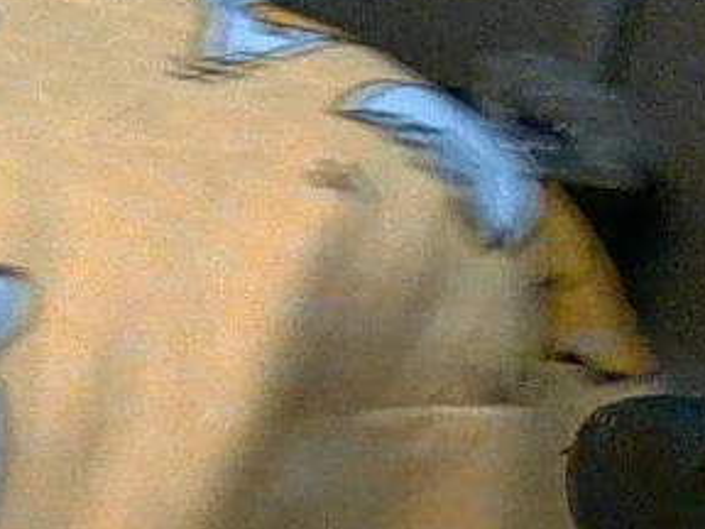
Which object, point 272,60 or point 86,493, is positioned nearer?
point 86,493

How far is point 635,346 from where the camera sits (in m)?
0.564

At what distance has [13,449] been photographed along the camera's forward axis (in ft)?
1.141

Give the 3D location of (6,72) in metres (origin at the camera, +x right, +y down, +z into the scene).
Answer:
(-0.186, -0.104, 0.524)

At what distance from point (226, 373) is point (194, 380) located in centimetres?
1.3

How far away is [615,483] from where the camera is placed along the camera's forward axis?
0.100 meters

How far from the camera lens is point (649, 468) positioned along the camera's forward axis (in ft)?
0.308

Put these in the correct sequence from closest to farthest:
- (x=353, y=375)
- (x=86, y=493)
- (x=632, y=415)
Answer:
(x=632, y=415)
(x=86, y=493)
(x=353, y=375)

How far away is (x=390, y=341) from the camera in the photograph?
0.437 metres

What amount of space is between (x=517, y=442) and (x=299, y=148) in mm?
170

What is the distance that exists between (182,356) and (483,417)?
6.14 inches

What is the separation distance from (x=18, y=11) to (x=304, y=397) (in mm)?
354

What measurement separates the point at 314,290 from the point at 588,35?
36.06 inches

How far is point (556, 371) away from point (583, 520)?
16.26 inches

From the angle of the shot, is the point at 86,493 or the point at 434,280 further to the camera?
the point at 434,280

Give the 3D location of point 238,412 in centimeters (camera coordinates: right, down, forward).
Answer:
(-4.3, 5.6, 37.5)

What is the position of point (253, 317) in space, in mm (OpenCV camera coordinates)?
(-40, 21, 395)

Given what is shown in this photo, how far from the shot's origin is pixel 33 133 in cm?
46.4

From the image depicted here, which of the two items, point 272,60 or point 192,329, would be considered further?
point 272,60

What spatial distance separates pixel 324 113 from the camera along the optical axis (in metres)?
0.495

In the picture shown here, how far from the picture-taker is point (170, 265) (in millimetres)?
404

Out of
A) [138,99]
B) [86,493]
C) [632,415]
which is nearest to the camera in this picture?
[632,415]

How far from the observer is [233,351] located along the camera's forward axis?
1.265 feet
